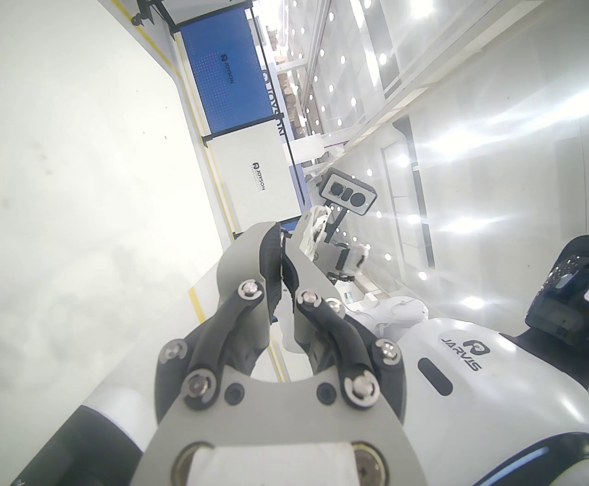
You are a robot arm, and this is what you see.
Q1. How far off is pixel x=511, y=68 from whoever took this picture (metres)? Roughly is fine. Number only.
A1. 2.1

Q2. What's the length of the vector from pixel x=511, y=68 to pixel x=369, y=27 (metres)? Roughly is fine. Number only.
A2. 2.9

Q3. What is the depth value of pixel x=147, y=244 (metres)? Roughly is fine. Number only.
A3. 0.4

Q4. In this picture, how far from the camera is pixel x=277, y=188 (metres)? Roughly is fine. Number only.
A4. 3.2

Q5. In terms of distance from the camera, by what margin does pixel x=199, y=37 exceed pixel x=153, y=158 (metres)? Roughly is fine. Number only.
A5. 2.3

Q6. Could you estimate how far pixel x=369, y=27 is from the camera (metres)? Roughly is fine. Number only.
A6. 3.8

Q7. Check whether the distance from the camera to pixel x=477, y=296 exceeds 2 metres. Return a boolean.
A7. True

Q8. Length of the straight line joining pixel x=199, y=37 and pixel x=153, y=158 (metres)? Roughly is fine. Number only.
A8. 3.5

